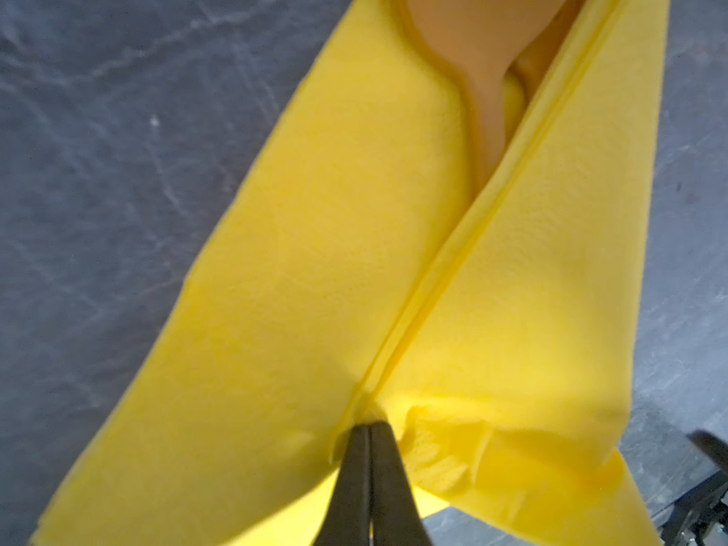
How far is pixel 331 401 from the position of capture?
8.4cm

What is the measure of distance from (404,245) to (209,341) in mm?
49

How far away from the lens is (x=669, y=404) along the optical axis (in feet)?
0.64

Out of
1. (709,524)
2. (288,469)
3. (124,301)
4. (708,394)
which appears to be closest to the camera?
(124,301)

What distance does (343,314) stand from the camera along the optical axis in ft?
0.25

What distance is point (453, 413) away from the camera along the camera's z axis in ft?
0.33

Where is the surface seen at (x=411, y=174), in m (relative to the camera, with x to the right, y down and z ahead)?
(0.011, -0.022, 0.072)

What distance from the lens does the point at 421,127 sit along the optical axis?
6.9 centimetres

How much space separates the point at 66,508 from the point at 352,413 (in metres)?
0.07

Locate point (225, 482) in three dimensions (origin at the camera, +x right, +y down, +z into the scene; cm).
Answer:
(-3.5, 5.0, 7.9)

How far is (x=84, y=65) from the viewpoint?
4.9cm

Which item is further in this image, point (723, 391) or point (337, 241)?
point (723, 391)

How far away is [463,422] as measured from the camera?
10.2cm

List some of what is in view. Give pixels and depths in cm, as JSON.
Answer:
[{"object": "napkin", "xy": [300, 283], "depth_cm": 7.1}]

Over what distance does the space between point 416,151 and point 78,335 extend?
79mm

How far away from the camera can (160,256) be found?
0.202ft

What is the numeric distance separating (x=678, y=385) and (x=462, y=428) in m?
0.18

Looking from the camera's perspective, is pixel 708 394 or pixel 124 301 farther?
pixel 708 394
